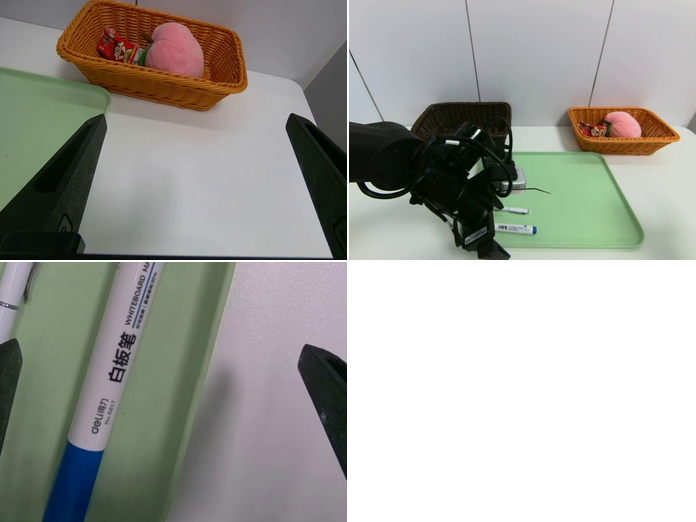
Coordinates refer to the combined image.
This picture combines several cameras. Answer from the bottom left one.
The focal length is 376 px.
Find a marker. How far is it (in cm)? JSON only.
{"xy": [127, 313], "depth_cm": 13.2}
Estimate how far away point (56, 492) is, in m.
0.145
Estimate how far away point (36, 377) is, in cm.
14.8
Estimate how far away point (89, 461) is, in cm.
14.2
